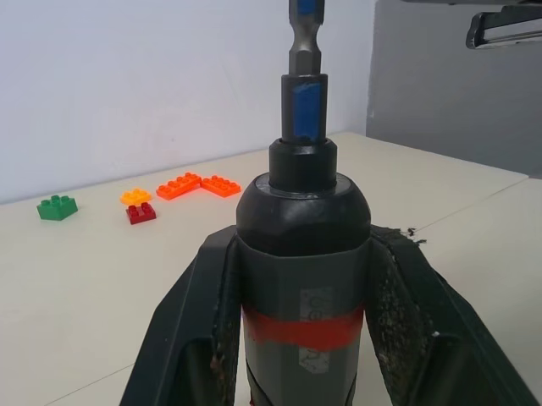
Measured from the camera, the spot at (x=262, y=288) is 80 mm away.
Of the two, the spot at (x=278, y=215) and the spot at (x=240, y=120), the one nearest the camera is the spot at (x=278, y=215).
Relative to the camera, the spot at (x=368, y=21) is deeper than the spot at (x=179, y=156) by 145 mm.
